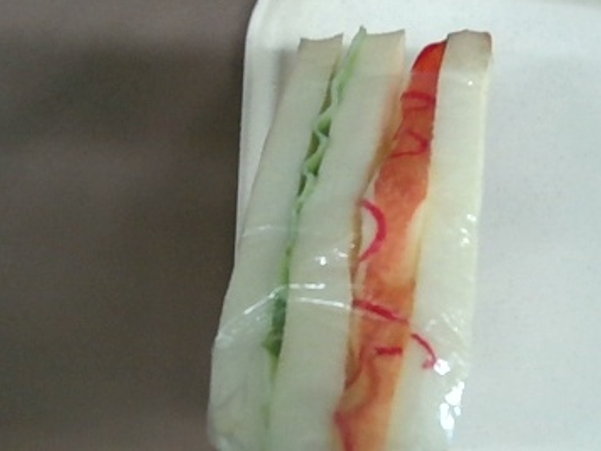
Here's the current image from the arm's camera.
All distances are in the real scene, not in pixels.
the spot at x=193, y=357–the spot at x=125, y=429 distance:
4.2 centimetres
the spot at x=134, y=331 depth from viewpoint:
25.0 centimetres
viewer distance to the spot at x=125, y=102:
22.4 centimetres
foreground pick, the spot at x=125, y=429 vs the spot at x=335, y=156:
the spot at x=335, y=156
